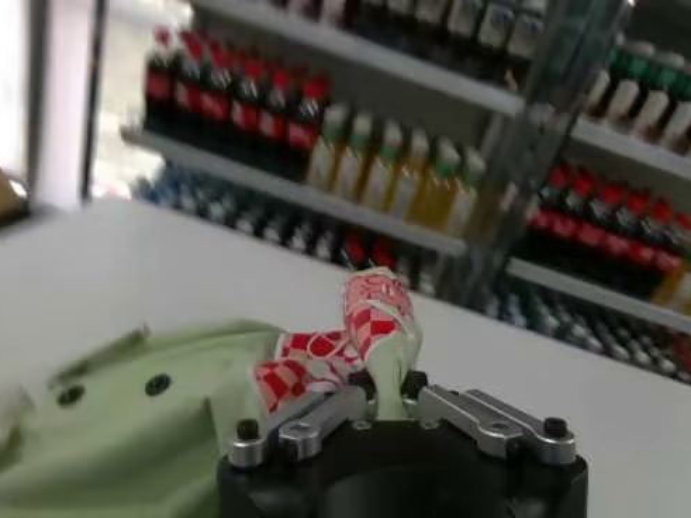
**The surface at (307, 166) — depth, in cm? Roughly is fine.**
116 cm

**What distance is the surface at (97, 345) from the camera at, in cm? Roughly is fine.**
39 cm

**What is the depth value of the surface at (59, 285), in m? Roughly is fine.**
0.44 m

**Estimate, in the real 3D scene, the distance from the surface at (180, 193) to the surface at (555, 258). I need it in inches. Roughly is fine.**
40 in

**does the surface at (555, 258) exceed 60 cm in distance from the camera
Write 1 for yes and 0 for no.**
1

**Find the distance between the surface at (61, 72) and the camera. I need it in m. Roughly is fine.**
1.73 m

